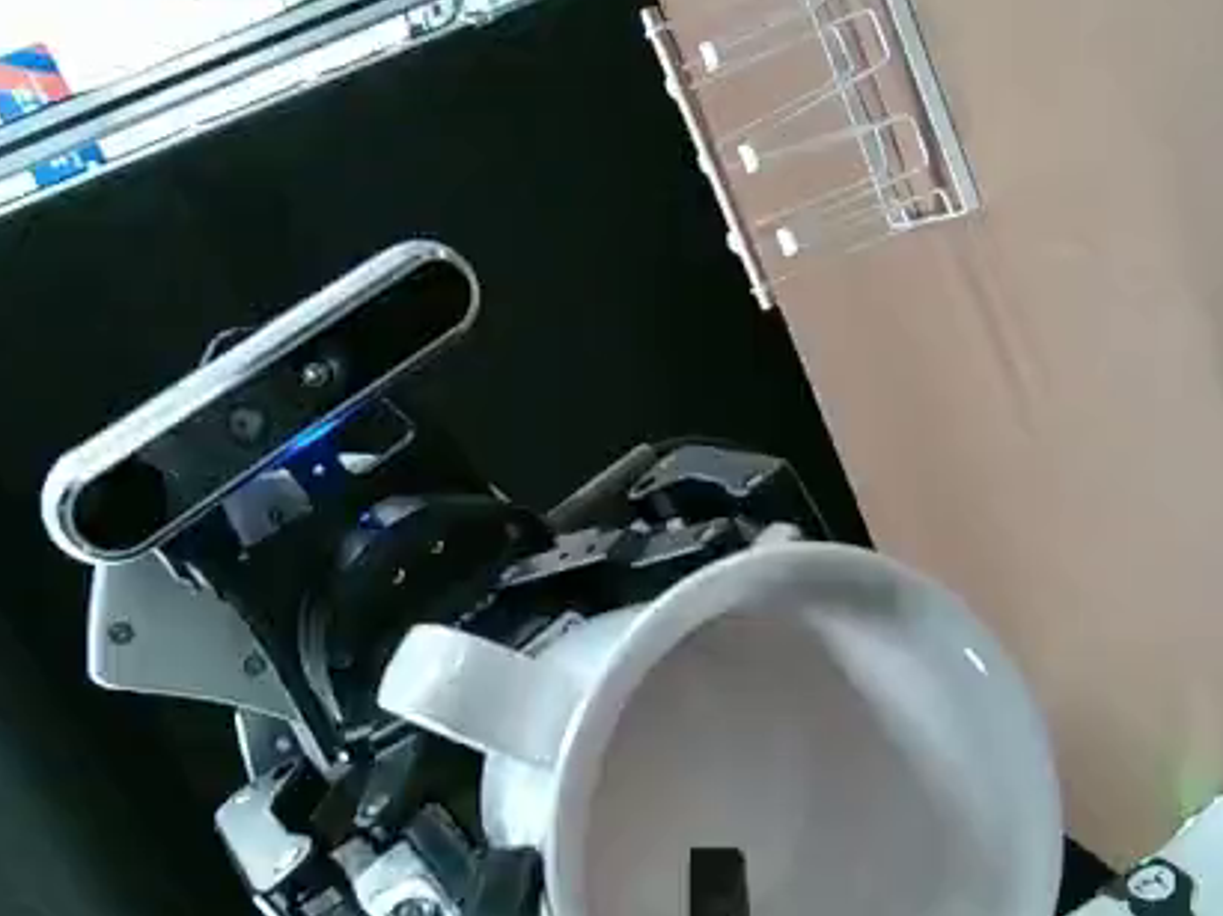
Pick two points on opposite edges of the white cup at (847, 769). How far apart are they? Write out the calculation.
Physical size ≈ 7.4 cm
Edges: (546, 867), (1033, 709)
Size in the image = √((1033 − 546)² + (867 − 709)²) = 512 px
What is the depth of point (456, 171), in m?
1.33
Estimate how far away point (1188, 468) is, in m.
0.82
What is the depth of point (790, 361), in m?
1.47
